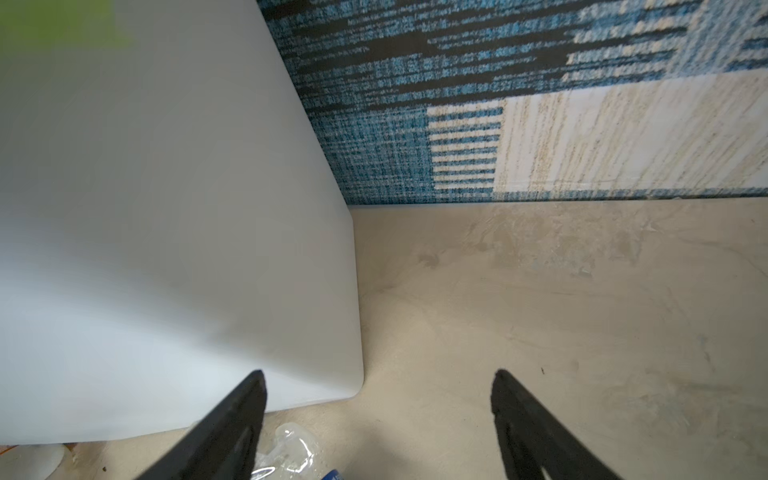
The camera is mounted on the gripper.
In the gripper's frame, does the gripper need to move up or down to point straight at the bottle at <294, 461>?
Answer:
Down
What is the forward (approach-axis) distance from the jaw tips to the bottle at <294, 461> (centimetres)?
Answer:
6.1 cm
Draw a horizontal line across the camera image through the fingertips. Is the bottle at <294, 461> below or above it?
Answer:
Below
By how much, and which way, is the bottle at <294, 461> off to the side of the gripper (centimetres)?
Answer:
Left 6.9 cm
